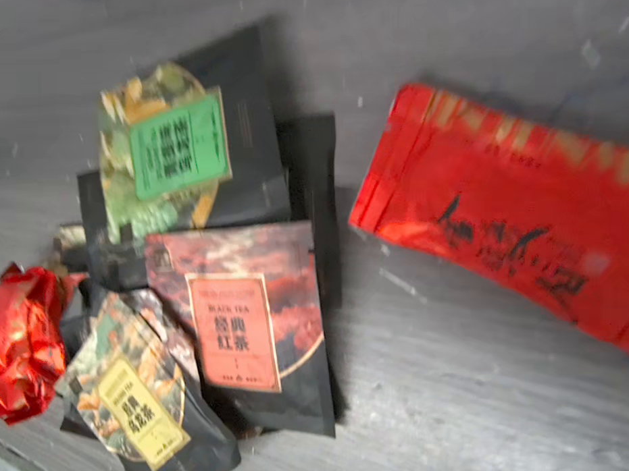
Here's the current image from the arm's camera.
### Estimate the distance from the camera to the lone red sachet at (555,226). (Unit: meters) Answer in JSON.
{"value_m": 0.16}

### Going by depth from the camera, is the point at (590,36) the nearer one relative to the point at (363,334)? Answer in JSON.
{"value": true}

### how far away is the lone red sachet at (555,226) from the point at (487,25)
(Unit: meters) Answer in JSON.
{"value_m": 0.07}

### Is the separation between the point at (487,25) and the camera under 0.1 metres? Answer in JSON.
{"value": false}

